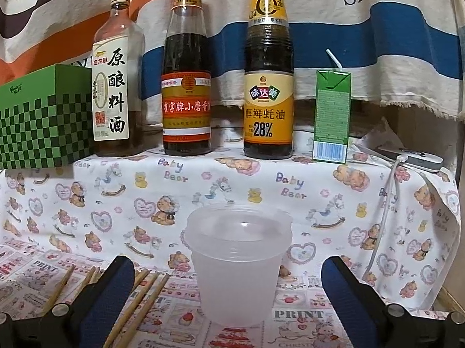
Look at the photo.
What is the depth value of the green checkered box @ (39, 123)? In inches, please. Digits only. 9.5
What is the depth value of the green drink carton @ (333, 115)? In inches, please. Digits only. 9.9
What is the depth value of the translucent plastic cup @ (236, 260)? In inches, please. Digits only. 7.1
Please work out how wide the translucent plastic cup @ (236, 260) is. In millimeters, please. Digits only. 75
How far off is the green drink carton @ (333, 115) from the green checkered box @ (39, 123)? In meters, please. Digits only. 0.360
